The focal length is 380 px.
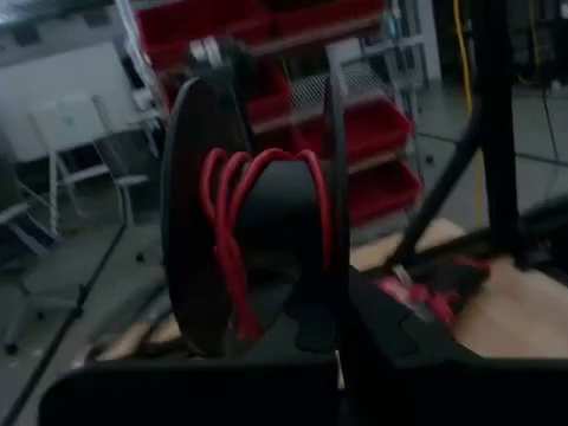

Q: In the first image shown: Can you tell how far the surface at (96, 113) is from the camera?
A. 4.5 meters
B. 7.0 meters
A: A
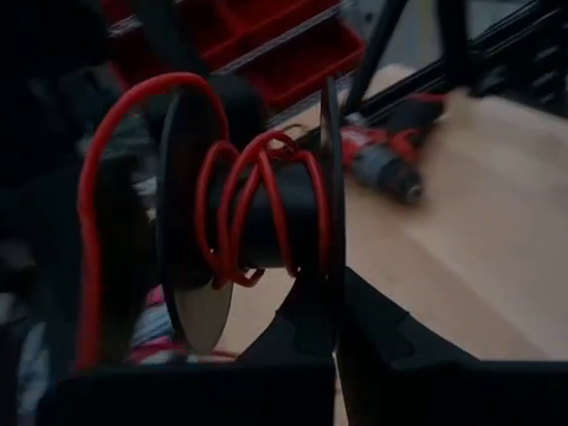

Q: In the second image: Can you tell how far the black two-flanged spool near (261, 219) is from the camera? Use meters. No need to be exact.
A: 0.1 meters
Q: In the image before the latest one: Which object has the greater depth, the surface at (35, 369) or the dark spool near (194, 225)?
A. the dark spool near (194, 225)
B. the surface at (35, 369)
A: B
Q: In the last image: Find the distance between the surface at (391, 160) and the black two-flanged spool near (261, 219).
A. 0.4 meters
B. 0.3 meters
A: A
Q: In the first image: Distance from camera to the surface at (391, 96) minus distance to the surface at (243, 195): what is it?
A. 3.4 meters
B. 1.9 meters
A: B
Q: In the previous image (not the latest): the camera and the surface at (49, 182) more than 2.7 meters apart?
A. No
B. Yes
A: B
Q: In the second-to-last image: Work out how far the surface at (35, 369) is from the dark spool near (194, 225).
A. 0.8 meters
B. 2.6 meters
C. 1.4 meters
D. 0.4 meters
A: B
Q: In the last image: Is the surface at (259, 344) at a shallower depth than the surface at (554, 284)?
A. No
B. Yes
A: B
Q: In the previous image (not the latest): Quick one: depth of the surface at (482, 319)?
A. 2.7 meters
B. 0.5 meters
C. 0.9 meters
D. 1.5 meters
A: B
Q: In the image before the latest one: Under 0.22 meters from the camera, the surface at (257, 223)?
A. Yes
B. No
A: A
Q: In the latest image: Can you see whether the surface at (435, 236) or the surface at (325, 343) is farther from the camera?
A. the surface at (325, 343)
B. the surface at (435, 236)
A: B
